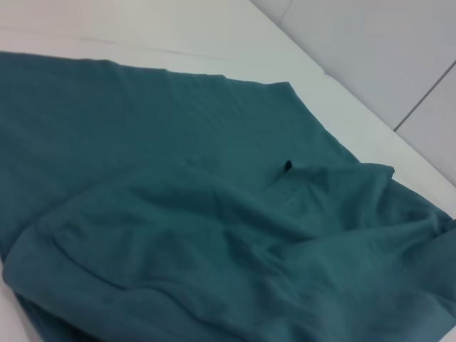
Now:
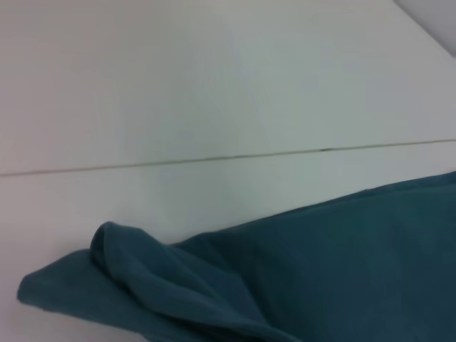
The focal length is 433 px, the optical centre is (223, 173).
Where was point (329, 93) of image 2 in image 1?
[180, 22]
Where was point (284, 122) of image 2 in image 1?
[146, 29]
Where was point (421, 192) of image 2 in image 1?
[246, 85]
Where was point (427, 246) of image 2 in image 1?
[248, 111]
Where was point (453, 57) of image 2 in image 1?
[276, 23]
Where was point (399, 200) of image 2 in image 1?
[230, 86]
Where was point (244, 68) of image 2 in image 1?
out of view
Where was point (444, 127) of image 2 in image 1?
[265, 59]
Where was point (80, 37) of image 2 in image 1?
out of view
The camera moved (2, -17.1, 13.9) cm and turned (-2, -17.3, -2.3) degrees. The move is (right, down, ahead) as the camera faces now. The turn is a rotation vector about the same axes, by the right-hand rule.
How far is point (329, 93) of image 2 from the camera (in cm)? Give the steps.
Match in image 1: (180, 22)
Lens distortion: small
Without the rotation = (180, 22) rotated by (2, 17.3, 2.3) degrees = (319, 3)
Disparity in y = 3 - 93 = -90 px
Pixels from centre = 3 - 173 = -170 px
Depth = (focal length * move down - pixels from centre * move ahead) / disparity = (433 * (-17.1) - (-170) * 13.9) / (-90) = (-7404.3 - (-2363)) / (-90) = -5041.3 / (-90) = 56.0 cm
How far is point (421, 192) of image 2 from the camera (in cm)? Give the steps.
Match in image 1: (246, 85)
Lens distortion: small
Without the rotation = (246, 85) rotated by (2, 17.3, 2.3) degrees = (389, 66)
Disparity in y = 66 - 192 = -126 px
Pixels from centre = 66 - 173 = -107 px
Depth = (focal length * move down - pixels from centre * move ahead) / disparity = (433 * (-17.1) - (-107) * 13.9) / (-126) = (-7404.3 - (-1487.3)) / (-126) = -5917 / (-126) = 47.0 cm
